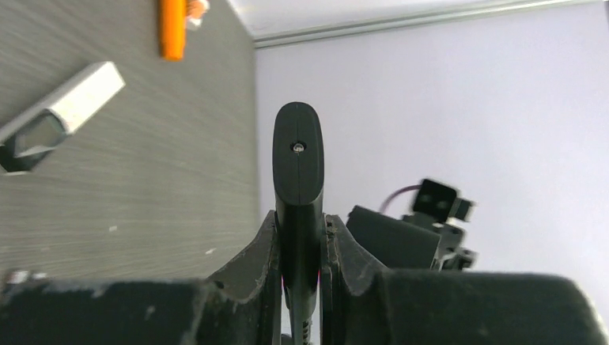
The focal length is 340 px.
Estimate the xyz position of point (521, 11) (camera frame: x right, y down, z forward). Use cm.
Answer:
(57.1, -42.3, 87.9)

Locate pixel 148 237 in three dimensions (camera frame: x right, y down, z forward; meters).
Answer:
(-0.197, 0.083, 0.434)

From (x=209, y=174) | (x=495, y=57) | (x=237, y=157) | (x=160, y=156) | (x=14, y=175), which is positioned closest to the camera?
(x=14, y=175)

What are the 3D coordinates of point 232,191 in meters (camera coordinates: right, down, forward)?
(-0.149, 0.039, 0.710)

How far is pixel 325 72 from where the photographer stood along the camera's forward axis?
0.956 metres

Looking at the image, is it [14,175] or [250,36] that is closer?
[14,175]

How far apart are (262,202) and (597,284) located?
31.90 inches

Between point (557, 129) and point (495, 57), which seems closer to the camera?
point (557, 129)

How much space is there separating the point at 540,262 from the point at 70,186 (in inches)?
36.20

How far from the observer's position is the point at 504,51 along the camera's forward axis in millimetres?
874

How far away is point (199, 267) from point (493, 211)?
68.4 centimetres

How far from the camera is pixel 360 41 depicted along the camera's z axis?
95.3 centimetres

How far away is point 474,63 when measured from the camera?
88.4cm

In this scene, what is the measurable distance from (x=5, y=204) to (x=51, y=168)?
51 millimetres

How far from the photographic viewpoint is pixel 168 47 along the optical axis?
0.493 m

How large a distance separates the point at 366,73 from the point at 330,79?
10.1cm

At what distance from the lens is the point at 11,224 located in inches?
10.75

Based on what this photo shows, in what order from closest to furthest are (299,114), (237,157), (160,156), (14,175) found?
1. (299,114)
2. (14,175)
3. (160,156)
4. (237,157)

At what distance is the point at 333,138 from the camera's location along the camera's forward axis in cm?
91.8

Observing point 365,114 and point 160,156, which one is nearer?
point 160,156

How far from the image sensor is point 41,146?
0.905 feet

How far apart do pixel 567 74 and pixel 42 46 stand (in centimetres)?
104.8

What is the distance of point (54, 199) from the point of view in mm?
311
